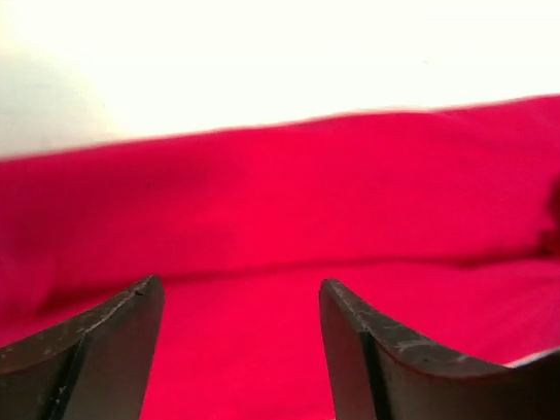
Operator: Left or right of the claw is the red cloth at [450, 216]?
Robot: Right
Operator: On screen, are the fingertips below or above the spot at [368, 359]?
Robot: Above
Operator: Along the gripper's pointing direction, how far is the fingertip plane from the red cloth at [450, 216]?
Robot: 10.5 centimetres
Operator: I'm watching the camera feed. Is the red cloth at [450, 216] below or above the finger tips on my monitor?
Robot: Above
